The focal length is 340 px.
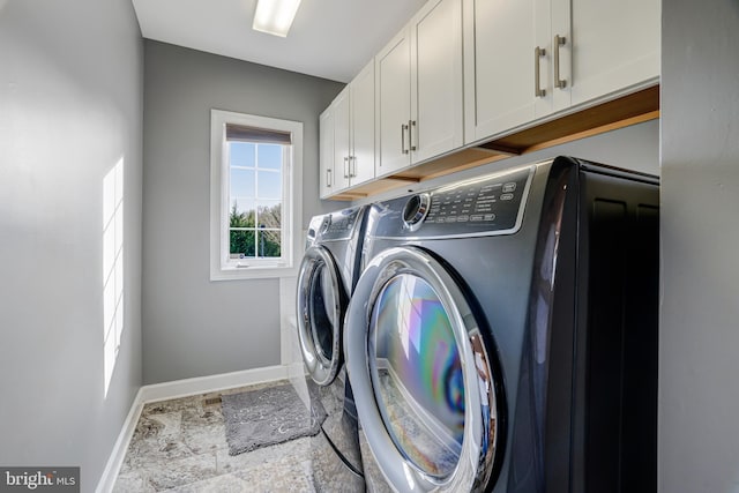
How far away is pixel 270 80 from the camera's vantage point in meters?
2.84

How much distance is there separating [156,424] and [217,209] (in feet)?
5.04

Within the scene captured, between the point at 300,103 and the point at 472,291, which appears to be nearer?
the point at 472,291

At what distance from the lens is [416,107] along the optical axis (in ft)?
5.67

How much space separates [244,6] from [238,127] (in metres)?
0.91

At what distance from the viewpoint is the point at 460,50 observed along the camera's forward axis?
1.42 metres

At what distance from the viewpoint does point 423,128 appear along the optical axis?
5.55ft

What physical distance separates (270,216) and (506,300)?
2.68 m

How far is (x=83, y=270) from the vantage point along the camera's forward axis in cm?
124

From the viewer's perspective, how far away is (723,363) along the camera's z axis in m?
0.41

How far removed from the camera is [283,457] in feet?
5.97

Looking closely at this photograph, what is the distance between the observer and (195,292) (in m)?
2.64

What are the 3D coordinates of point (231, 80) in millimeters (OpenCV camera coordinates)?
(-1108, -1335, 2719)

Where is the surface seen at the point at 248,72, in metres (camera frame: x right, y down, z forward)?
(-0.99, -1.43, 2.77)

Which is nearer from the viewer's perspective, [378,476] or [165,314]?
[378,476]

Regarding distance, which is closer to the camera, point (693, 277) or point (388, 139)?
point (693, 277)

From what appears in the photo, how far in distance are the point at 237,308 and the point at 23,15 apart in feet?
7.30

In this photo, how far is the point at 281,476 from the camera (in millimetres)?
1676

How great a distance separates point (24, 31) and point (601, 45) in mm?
1518

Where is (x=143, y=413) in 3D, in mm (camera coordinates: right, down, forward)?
(-1519, 1126, 2277)

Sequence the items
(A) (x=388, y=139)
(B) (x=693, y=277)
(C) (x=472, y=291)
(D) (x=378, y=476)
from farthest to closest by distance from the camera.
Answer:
(A) (x=388, y=139) > (D) (x=378, y=476) > (C) (x=472, y=291) > (B) (x=693, y=277)

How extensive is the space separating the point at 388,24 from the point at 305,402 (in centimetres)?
265

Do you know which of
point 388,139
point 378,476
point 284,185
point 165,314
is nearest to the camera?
point 378,476
